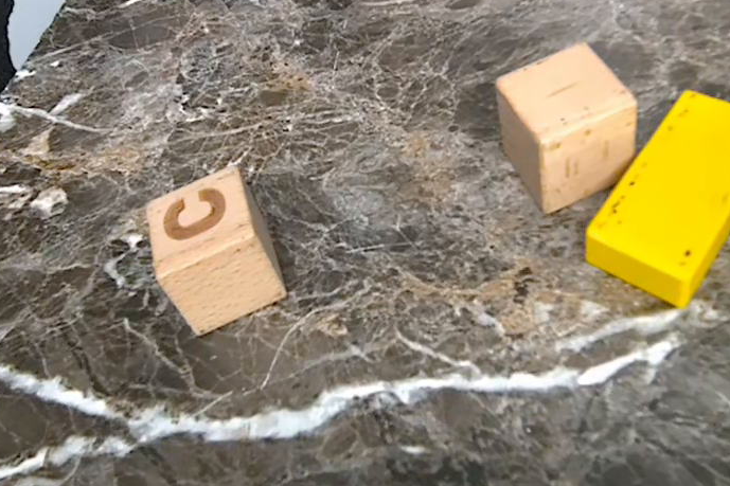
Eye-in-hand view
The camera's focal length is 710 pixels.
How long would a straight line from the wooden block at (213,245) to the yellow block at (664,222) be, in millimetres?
About 119 millimetres
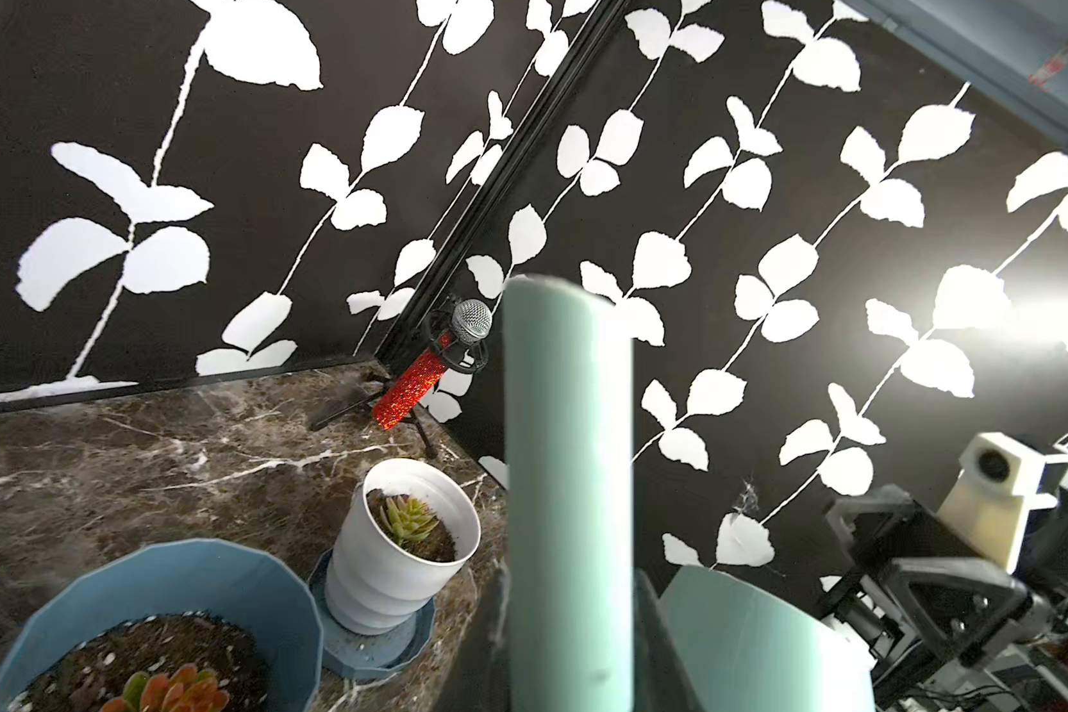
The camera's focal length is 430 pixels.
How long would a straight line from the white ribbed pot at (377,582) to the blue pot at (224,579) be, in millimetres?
About 124 millimetres
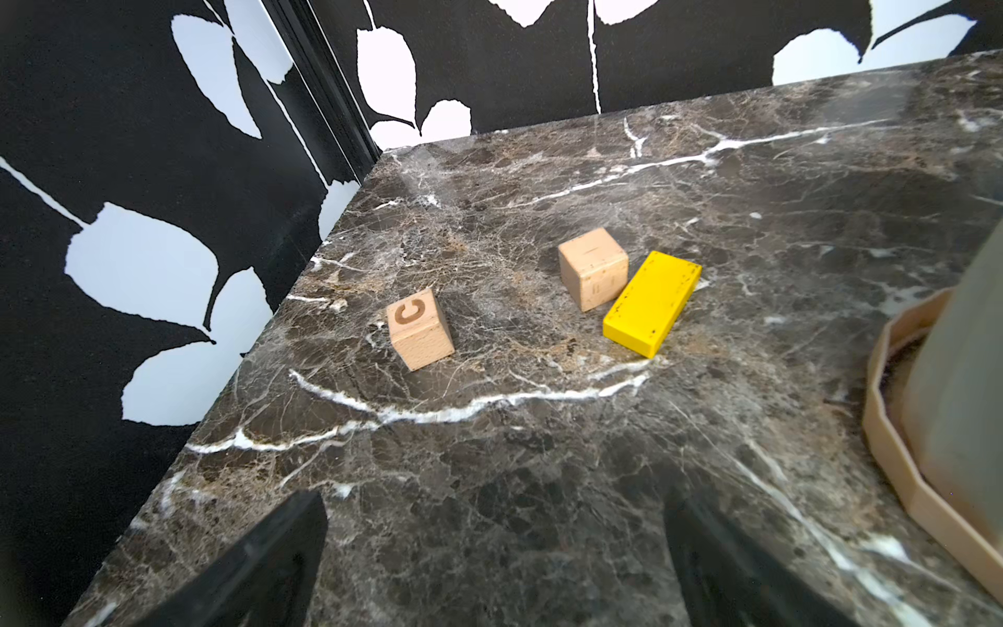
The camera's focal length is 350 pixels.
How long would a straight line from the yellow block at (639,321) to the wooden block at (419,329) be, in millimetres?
About 117 millimetres
